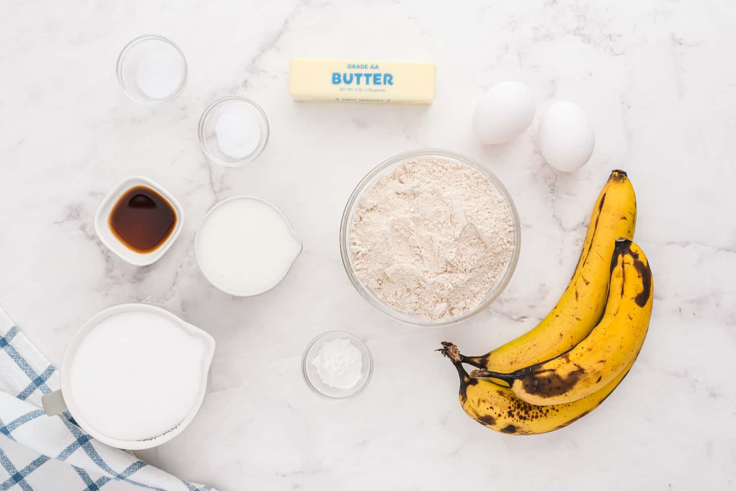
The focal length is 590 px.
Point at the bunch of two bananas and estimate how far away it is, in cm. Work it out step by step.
Pixel: (570, 333)
Edges: (500, 430), (634, 196)
Size in pixels = √((634 − 500)² + (430 − 196)²) = 270 px
Real size ≈ 21.5 cm
Distance from the camera = focal length × real size ÷ size in pixels = 590 × 21.5 ÷ 270 = 47.0 cm
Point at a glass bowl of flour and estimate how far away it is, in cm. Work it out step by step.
Pixel: (430, 237)
Edges: (340, 235), (519, 240)
Size in pixels = √((519 − 340)² + (240 − 235)²) = 179 px
Real size ≈ 14.3 cm
Distance from the camera = focal length × real size ÷ size in pixels = 590 × 14.3 ÷ 179 = 47.1 cm
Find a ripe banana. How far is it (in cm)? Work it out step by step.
Pixel: (578, 288)
Edges: (505, 385), (633, 188)
Size in pixels = √((633 − 505)² + (385 − 188)²) = 235 px
Real size ≈ 19.3 cm
Distance from the camera = focal length × real size ÷ size in pixels = 590 × 19.3 ÷ 235 = 48.5 cm
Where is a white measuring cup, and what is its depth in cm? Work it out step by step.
Pixel: (70, 405)
Edges: (44, 405), (213, 350)
Size in pixels = √((213 − 44)² + (405 − 350)²) = 178 px
Real size ≈ 14.3 cm
Distance from the camera = focal length × real size ÷ size in pixels = 590 × 14.3 ÷ 178 = 47.4 cm
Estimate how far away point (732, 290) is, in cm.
53.0
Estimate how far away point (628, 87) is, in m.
0.528
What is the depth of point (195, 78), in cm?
52.1
